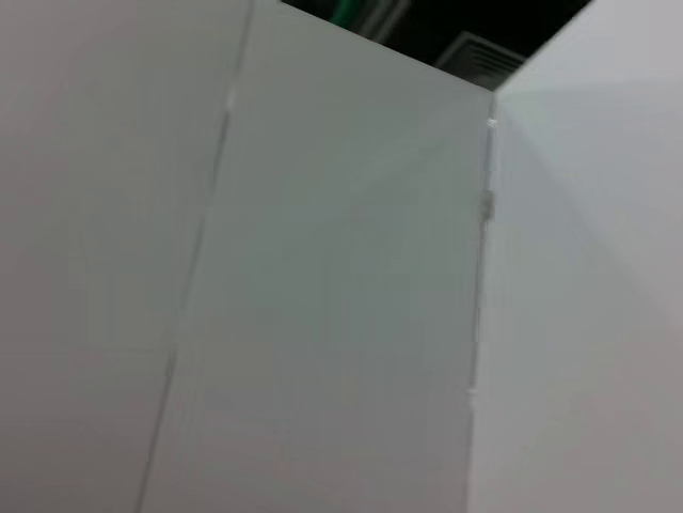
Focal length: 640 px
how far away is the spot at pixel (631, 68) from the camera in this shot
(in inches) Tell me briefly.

The depth of the spot at pixel (631, 68) is 30.3 inches.

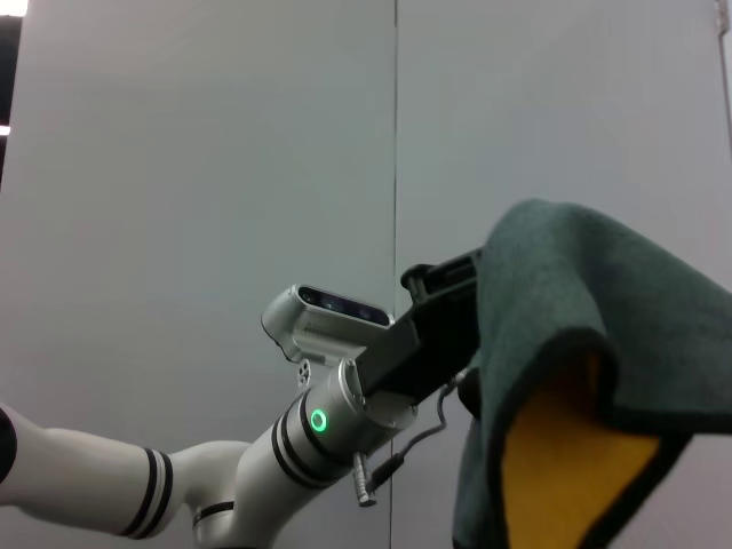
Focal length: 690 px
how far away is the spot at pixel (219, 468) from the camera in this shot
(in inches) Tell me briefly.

The depth of the spot at pixel (219, 468) is 19.3 inches.

